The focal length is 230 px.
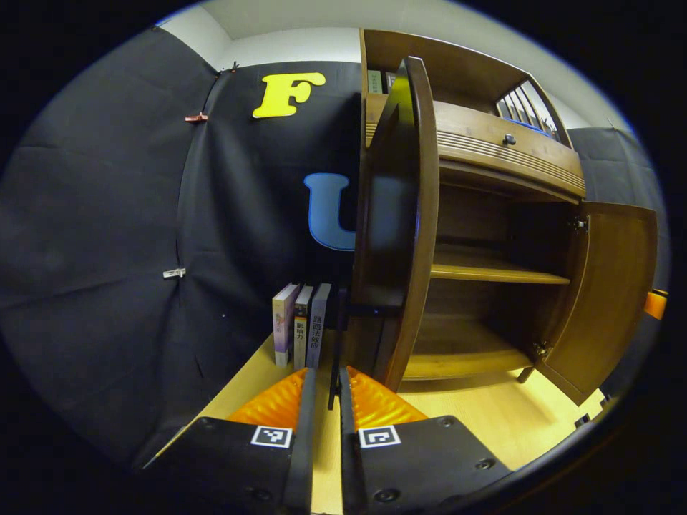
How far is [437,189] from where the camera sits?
101 millimetres

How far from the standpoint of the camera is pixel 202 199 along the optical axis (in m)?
0.750

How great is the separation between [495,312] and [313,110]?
3.758 ft

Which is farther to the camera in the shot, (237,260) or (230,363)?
(230,363)

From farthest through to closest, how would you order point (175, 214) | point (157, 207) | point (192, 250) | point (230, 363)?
point (230, 363), point (192, 250), point (175, 214), point (157, 207)

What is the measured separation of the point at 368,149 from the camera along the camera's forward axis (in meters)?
0.349

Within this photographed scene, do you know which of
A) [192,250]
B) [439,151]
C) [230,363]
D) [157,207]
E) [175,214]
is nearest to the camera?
[439,151]

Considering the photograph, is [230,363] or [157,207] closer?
[157,207]

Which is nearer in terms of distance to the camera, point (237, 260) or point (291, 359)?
point (291, 359)

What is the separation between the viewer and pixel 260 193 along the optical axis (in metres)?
0.781

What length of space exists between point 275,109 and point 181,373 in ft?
4.488

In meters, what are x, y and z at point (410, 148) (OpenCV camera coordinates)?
(0.039, -0.071, 0.114)

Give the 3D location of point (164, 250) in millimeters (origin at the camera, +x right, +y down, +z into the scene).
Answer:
(-650, -33, 649)

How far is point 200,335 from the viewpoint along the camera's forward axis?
831 millimetres

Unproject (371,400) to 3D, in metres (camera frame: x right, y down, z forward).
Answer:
(0.015, 0.076, 0.088)

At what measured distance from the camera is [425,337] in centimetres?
63.6

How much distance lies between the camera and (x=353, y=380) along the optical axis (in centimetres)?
11.1

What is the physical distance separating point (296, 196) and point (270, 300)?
1.547 ft

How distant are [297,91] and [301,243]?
73.5 centimetres

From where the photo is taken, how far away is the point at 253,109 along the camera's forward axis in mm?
704

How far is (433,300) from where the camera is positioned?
0.750m

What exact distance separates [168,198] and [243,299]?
550mm

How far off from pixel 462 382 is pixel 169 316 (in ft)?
3.480
